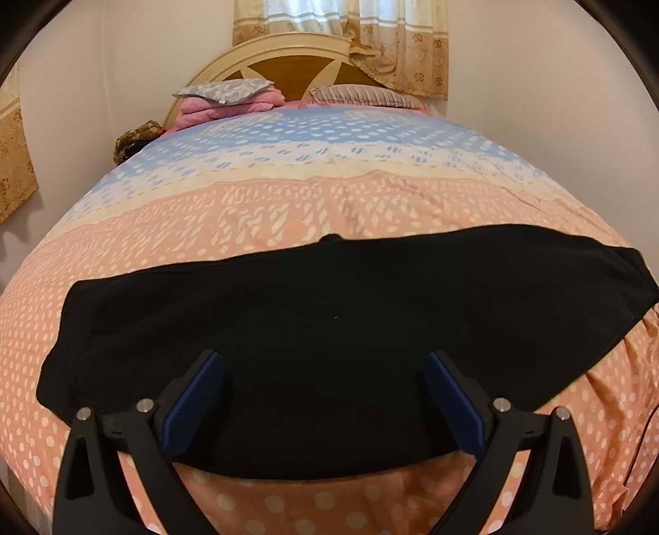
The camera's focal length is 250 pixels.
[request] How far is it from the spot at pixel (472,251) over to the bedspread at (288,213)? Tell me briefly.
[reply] Roughly 7.6 inches.
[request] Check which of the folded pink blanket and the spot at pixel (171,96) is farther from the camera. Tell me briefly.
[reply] The spot at pixel (171,96) is farther.
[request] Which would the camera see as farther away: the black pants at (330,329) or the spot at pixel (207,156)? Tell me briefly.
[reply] The spot at pixel (207,156) is the farther one.
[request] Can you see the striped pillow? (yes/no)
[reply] Yes.
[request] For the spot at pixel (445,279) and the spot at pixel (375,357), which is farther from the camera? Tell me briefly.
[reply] The spot at pixel (445,279) sits farther back.
